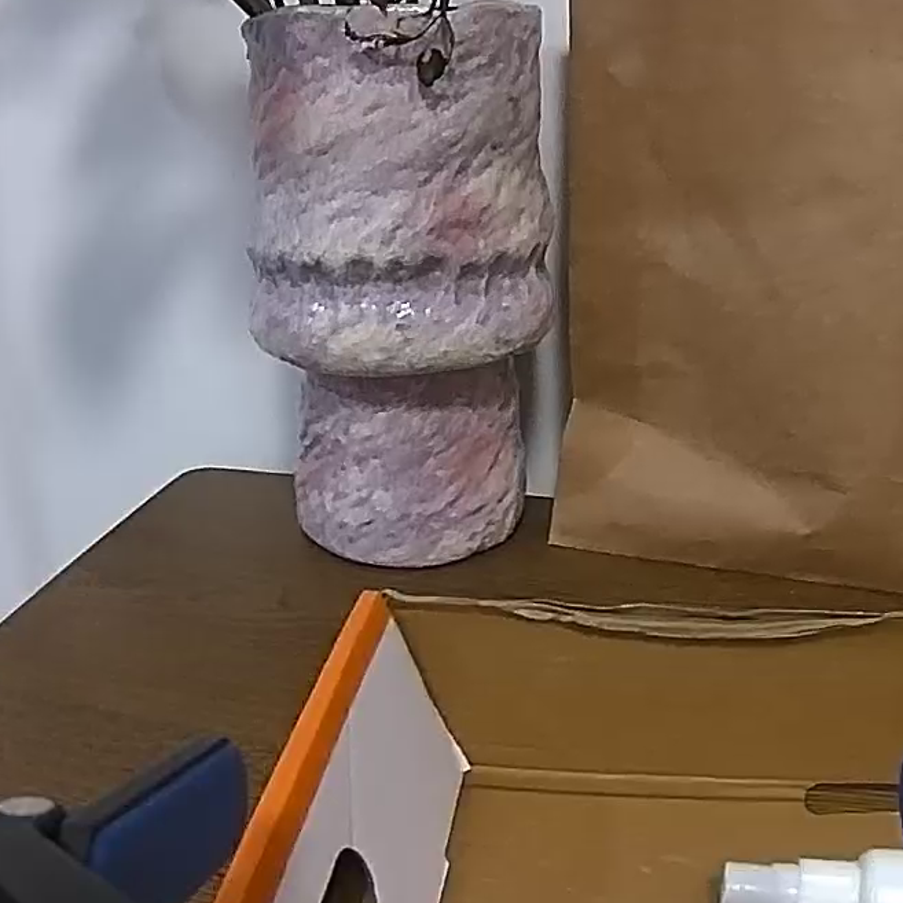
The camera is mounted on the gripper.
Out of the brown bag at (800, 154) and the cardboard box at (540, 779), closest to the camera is the cardboard box.
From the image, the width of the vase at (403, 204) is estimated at 12.5 cm.
